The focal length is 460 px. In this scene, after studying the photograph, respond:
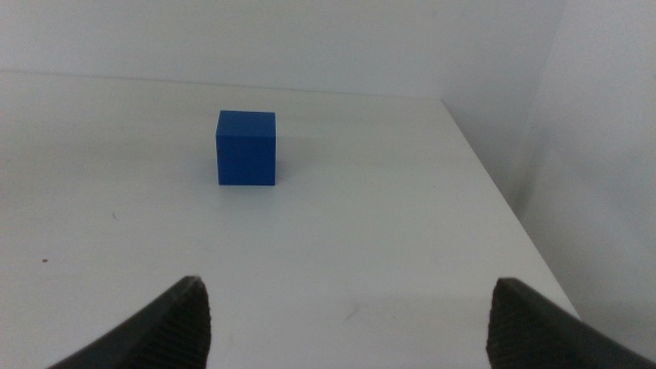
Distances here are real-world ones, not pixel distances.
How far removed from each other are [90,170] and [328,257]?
0.242 meters

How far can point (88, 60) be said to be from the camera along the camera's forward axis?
0.618 m

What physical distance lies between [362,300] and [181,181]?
0.209 m

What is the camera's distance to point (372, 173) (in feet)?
1.551

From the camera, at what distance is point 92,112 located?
0.539m

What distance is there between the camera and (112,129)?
0.504m

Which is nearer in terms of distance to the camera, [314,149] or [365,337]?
[365,337]

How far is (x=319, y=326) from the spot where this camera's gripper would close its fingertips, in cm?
18.5

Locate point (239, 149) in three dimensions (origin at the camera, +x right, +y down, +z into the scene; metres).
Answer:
(-0.072, -0.034, 0.410)

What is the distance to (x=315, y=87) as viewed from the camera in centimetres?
64.8

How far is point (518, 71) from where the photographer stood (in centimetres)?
64.9

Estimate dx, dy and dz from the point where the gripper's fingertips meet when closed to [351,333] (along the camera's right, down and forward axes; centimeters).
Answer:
(1.2, 6.0, 17.3)

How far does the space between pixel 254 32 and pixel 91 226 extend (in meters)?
0.348

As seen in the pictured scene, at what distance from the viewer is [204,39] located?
1.992 ft

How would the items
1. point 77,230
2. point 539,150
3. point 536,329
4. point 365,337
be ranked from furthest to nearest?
point 539,150
point 77,230
point 365,337
point 536,329

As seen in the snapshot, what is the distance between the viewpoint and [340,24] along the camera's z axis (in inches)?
23.75

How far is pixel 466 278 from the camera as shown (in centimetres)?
34.6

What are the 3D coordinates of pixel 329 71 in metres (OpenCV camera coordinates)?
(0.012, -0.159, 0.636)

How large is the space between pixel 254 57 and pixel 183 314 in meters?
0.564

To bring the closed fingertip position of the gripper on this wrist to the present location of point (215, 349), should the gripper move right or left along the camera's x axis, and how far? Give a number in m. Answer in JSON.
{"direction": "left", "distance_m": 0.069}

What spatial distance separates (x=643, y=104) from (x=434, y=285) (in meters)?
0.314

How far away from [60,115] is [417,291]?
0.438 m

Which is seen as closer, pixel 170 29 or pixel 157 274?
pixel 157 274

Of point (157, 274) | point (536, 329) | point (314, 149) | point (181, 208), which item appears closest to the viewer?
point (536, 329)

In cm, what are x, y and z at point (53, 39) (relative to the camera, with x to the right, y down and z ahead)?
(-34.6, -19.1, 60.1)

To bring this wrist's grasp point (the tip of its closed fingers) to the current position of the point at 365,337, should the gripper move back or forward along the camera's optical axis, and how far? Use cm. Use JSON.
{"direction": "forward", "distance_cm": 17.0}

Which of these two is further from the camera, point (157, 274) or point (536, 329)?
point (157, 274)
